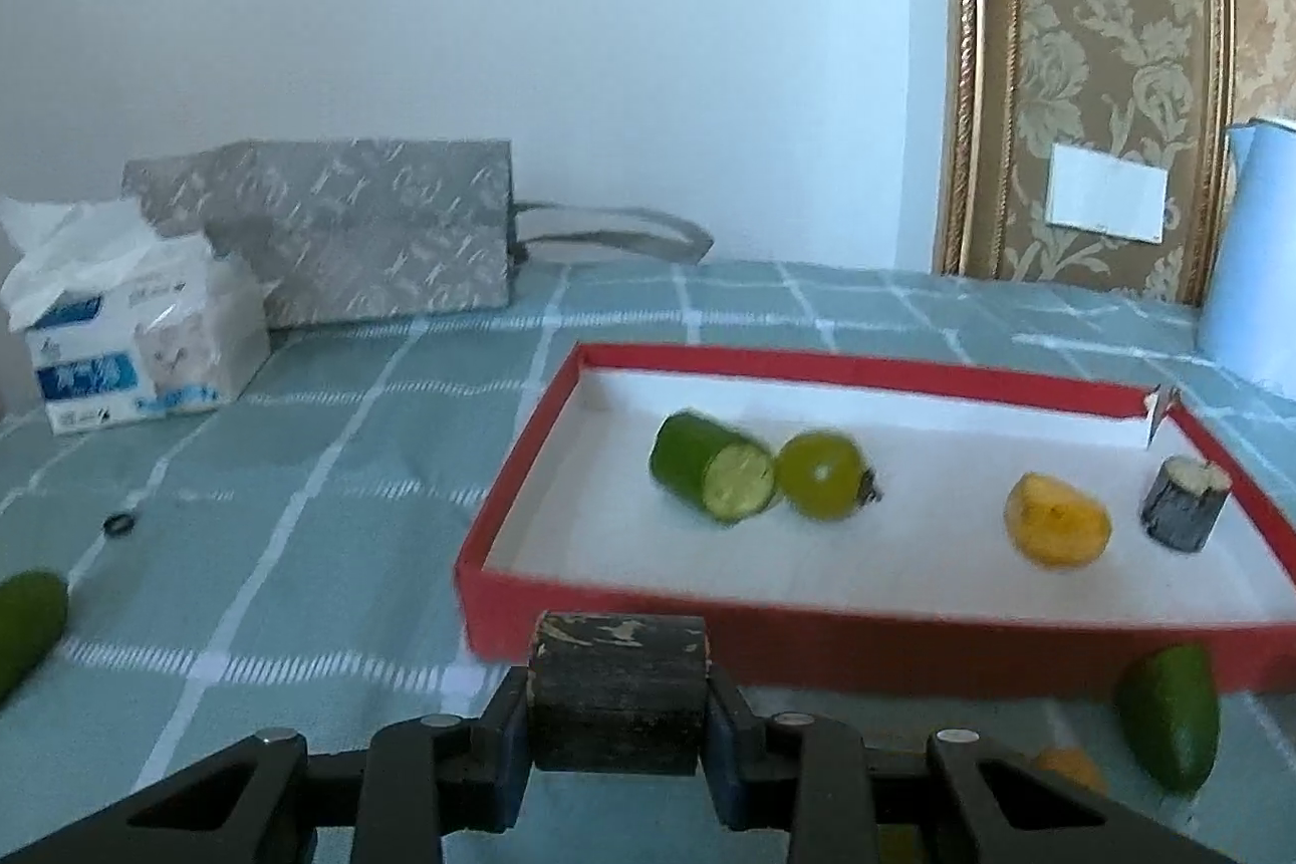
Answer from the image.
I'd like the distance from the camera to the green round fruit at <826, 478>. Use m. Roughly 0.264 meters.
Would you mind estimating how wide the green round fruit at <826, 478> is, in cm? My estimate is 3.3 centimeters.
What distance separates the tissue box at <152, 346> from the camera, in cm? It's 34.8 centimeters away.
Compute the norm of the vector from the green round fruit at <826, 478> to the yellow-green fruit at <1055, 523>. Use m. 0.091 meters
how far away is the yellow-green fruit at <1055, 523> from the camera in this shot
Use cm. I'd estimate 24.7 centimeters.
